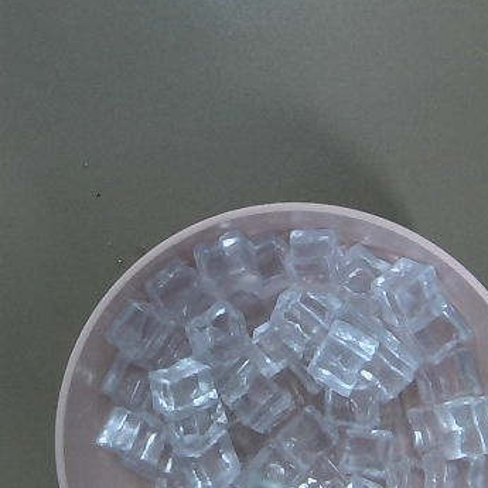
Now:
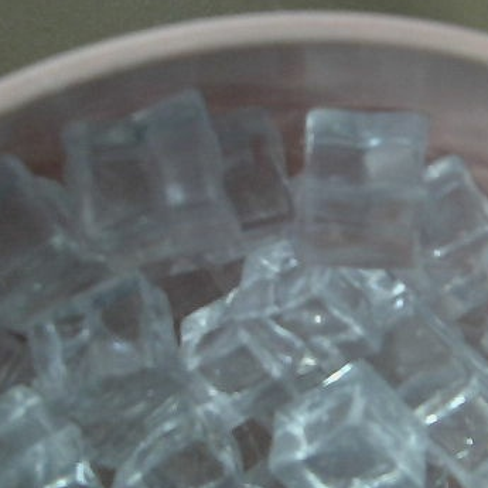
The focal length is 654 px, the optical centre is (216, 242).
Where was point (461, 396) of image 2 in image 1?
[375, 348]
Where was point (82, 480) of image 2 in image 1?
[212, 396]
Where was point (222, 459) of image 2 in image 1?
[272, 387]
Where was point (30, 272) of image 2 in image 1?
[186, 303]
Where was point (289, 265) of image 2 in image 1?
[291, 296]
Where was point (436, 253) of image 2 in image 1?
[351, 284]
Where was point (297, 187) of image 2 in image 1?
[287, 262]
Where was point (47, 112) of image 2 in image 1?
[188, 242]
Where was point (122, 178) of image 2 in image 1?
[216, 264]
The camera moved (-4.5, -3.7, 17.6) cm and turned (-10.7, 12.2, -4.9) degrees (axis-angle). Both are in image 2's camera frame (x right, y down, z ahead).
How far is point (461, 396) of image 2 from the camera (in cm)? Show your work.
Match in image 1: (375, 348)
Lens distortion: small
Without the rotation = (375, 348) rotated by (10.7, -12.2, 4.9) degrees = (227, 230)
Parallax in x = 227 - 461 = -234 px
Pixels from centre = 227 - 216 = 11 px
Depth = (focal length × move right - pixels from centre × move ahead) / parallax = (654 × (-4.5) - 11 × 17.6) / (-234) = (-2943 - 193.6) / (-234) = -3136.6 / (-234) = 13.4 cm
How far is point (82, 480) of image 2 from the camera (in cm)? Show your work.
Match in image 1: (212, 396)
Lens distortion: small
Without the rotation = (212, 396) rotated by (10.7, -12.2, 4.9) degrees = (64, 266)
Parallax in y = 266 - 480 = -214 px
Pixels from centre = 266 - 242 = 24 px
Depth = (focal length × move down - pixels from centre × move ahead) / parallax = (654 × (-3.7) - 24 × 17.6) / (-214) = (-2419.8 - 422.4) / (-214) = -2842.2 / (-214) = 13.3 cm
